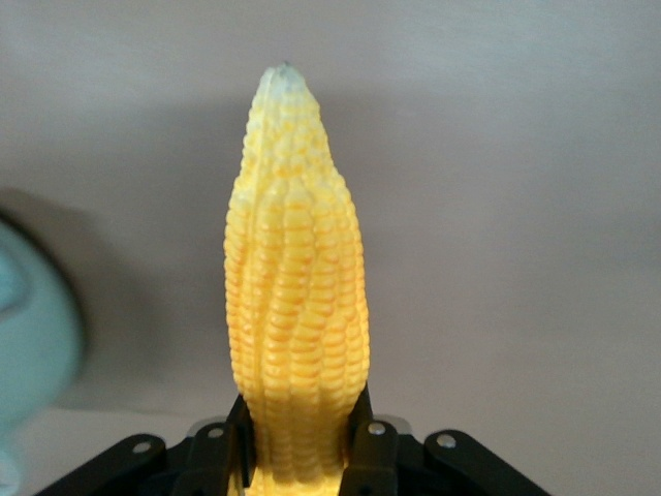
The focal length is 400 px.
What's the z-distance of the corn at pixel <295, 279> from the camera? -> 0.114 m
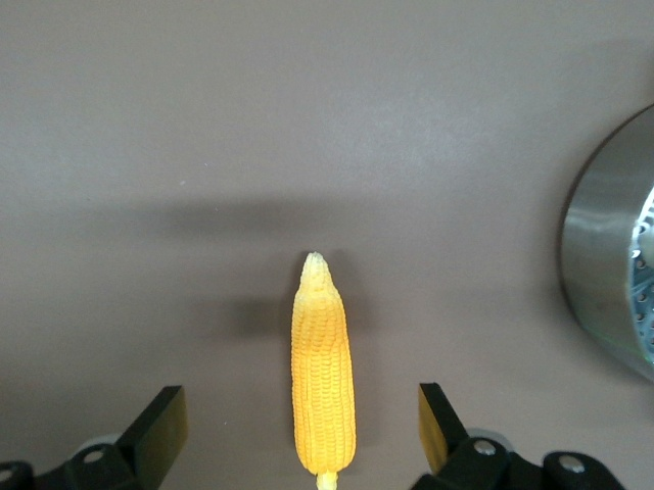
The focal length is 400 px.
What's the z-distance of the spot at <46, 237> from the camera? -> 0.324 m
